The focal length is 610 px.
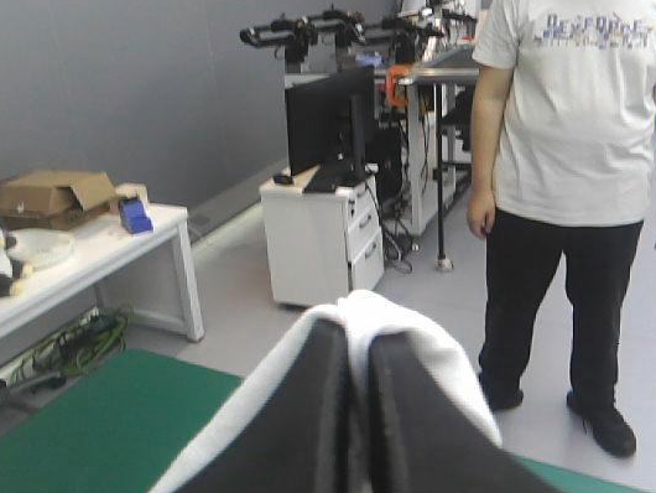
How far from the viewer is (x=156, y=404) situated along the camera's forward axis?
104.3 cm

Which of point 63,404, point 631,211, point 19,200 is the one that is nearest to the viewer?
point 63,404

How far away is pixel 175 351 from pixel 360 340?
255.2cm

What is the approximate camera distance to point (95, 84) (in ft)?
8.337

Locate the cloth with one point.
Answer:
(432, 354)

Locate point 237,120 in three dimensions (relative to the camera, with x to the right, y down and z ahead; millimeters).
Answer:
(-508, -701, 3384)

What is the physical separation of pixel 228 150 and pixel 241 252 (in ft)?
1.865

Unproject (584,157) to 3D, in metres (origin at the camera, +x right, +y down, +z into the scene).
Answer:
(0.602, -0.208, 1.414)

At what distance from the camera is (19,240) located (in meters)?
2.064

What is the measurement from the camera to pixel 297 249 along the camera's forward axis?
2635mm

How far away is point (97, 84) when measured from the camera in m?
2.547

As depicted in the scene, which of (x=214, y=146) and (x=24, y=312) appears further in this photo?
(x=214, y=146)

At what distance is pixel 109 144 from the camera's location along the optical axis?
8.734ft

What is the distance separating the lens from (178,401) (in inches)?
41.25

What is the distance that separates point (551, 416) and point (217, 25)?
2.379 meters

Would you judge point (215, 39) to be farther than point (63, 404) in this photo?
Yes

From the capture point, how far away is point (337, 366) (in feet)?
0.326

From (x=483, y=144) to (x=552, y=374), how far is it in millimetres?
1033
